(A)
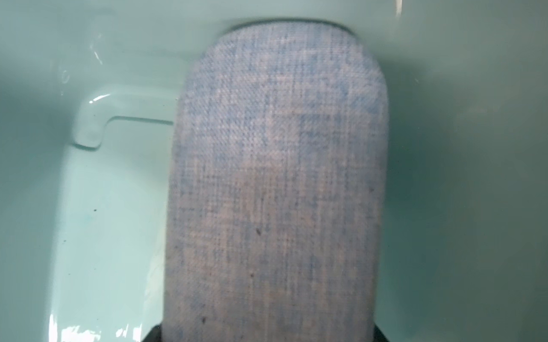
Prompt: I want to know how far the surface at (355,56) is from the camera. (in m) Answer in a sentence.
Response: From where the picture was taken, the surface at (355,56) is about 0.067 m away.

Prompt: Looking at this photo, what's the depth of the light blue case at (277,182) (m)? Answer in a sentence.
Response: The range from the camera to the light blue case at (277,182) is 0.070 m.

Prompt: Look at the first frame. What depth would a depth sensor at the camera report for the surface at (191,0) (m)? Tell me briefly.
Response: The surface at (191,0) sits 0.070 m from the camera.

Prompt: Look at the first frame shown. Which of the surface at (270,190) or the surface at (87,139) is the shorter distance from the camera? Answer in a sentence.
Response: Between the surface at (87,139) and the surface at (270,190), the nearer to the camera turns out to be the surface at (270,190).

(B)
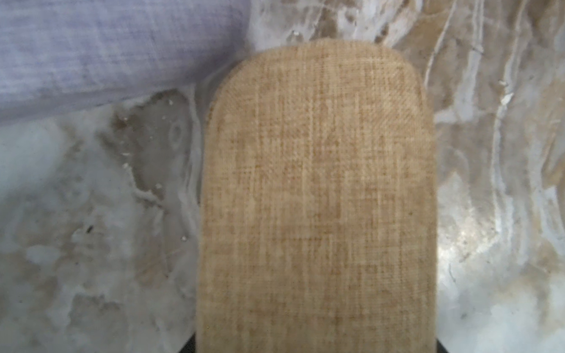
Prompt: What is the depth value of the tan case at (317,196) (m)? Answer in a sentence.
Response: The tan case at (317,196) lies at roughly 0.064 m from the camera.

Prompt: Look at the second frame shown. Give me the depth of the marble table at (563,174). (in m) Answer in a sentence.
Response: The distance between the camera and the marble table at (563,174) comes out to 0.086 m.

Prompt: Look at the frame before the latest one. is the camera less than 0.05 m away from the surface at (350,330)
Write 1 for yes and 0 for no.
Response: 0

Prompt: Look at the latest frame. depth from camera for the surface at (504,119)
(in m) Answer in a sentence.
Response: The surface at (504,119) has a depth from the camera of 0.089 m.

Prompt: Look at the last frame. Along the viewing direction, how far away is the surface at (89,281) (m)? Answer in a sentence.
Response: The surface at (89,281) has a depth from the camera of 0.107 m.

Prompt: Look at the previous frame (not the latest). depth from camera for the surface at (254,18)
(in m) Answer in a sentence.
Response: The surface at (254,18) appears at a camera distance of 0.073 m.

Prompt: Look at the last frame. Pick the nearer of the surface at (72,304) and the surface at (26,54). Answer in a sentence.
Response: Between the surface at (72,304) and the surface at (26,54), the lens is nearest to the surface at (26,54).

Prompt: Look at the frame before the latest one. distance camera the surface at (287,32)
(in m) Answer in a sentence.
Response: Judging by eye, the surface at (287,32) is 0.068 m from the camera.

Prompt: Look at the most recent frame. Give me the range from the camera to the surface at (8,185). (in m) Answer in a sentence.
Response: Along the camera's viewing axis, the surface at (8,185) is 0.111 m out.

